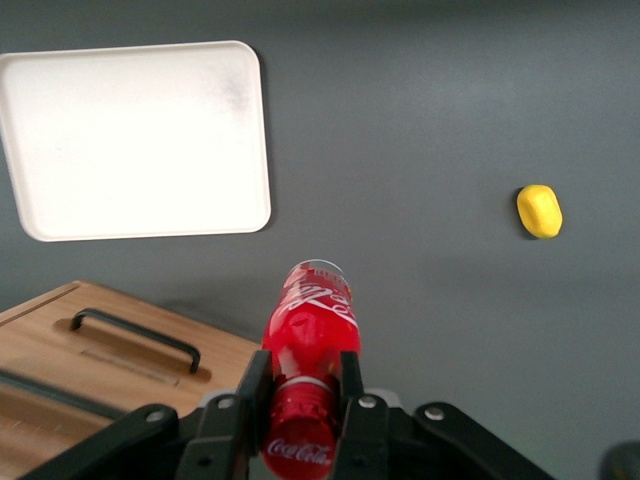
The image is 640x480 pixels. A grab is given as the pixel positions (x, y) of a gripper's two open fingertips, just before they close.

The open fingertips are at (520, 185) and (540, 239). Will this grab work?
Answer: Yes

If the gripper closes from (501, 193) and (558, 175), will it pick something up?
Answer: No

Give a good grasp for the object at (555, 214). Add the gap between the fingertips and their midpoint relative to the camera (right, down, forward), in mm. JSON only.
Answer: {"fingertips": [[514, 223], [559, 197]], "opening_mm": 73, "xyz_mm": [310, -44, 559]}

